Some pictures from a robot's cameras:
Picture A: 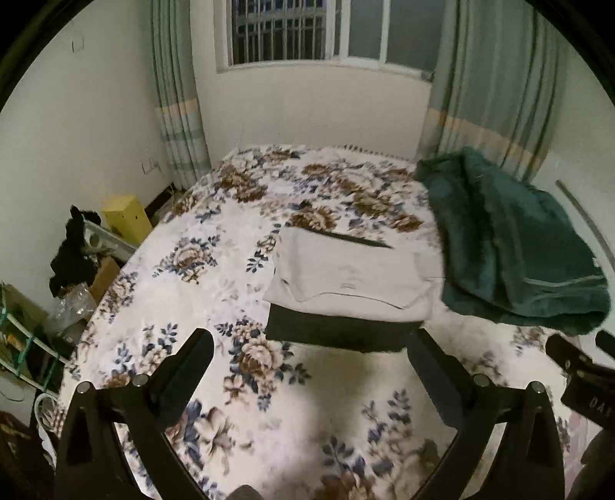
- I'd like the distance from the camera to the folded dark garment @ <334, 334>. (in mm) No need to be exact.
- 408 mm
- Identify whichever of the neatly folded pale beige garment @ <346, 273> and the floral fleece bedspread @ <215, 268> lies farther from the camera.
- The floral fleece bedspread
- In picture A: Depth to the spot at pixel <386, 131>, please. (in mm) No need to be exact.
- 1234 mm
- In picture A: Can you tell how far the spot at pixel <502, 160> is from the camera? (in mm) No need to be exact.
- 1019 mm
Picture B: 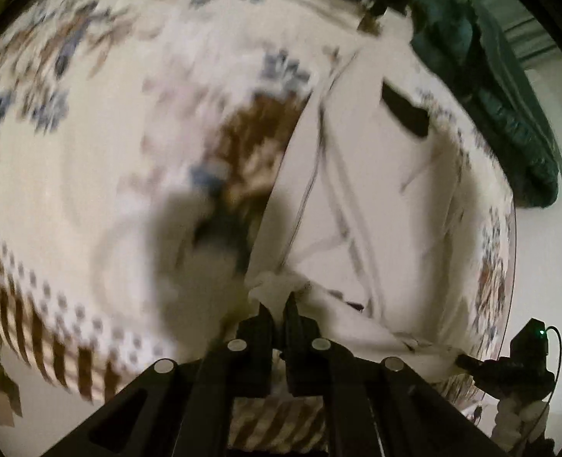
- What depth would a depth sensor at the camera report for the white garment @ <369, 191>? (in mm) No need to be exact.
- 278 mm
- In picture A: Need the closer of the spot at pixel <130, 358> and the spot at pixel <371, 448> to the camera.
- The spot at pixel <371, 448>
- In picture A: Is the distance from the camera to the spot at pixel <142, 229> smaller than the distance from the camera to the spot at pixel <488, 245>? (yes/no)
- No
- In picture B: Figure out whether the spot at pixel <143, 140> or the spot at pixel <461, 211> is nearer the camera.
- The spot at pixel <143, 140>
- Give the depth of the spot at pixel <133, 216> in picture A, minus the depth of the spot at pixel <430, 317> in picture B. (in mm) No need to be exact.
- 888 mm
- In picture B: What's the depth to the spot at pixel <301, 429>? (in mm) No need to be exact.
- 206 mm
